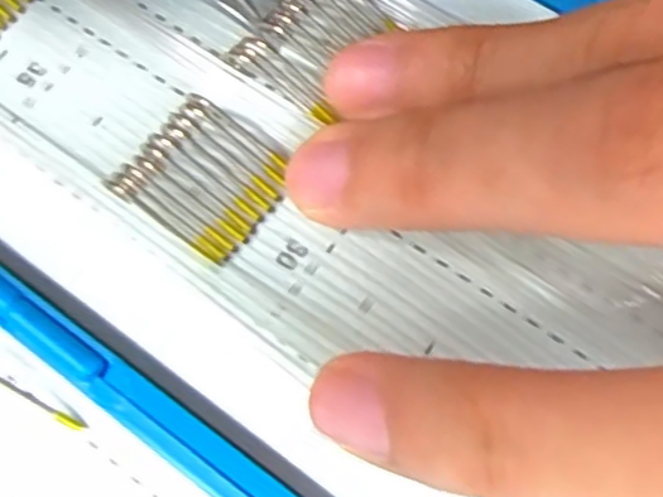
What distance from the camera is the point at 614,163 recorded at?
0.226 feet

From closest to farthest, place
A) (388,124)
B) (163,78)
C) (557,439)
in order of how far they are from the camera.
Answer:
(557,439) → (388,124) → (163,78)

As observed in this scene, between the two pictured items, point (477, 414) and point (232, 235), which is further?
point (232, 235)

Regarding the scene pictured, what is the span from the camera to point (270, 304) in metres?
0.105

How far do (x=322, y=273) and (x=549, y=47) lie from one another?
0.042 meters

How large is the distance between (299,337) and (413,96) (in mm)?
36

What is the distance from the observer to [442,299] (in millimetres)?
104

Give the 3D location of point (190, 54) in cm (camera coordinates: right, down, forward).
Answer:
(-2.2, -3.0, 12.0)

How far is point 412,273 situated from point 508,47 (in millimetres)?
33

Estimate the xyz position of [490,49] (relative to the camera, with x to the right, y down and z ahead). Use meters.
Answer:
(0.021, -0.026, 0.100)

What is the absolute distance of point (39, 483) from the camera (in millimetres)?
98

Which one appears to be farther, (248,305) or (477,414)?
(248,305)

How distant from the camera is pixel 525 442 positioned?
0.069 meters

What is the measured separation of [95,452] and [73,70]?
0.192ft

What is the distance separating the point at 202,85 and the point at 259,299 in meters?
0.036

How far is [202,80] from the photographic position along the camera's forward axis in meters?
0.119

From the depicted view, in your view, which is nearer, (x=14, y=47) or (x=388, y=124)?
(x=388, y=124)

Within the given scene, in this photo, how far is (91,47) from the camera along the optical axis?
0.121 metres

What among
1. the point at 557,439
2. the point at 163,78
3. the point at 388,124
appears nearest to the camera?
the point at 557,439

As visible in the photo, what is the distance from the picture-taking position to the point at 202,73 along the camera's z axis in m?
0.119

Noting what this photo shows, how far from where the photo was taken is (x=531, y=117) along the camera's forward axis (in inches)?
3.09

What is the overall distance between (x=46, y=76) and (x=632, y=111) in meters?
0.089

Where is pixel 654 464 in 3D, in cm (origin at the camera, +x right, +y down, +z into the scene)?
(2.7, 1.8, 6.2)
